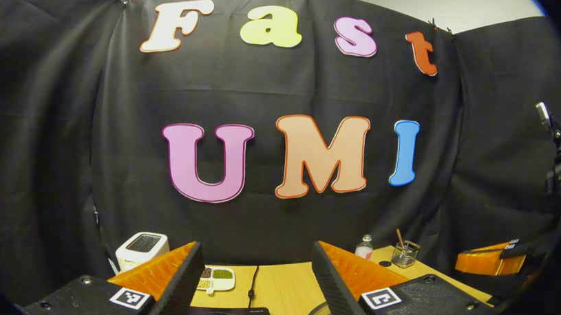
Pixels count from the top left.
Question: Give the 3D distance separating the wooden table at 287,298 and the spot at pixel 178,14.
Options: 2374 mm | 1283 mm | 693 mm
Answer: 1283 mm

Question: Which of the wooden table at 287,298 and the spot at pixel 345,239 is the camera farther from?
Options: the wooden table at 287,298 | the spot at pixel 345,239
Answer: the spot at pixel 345,239

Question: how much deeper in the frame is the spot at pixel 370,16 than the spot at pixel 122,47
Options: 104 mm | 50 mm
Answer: 104 mm

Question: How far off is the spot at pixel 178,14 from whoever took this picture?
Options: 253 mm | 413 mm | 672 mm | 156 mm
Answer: 672 mm

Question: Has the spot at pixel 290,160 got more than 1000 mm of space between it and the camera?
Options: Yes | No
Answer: No

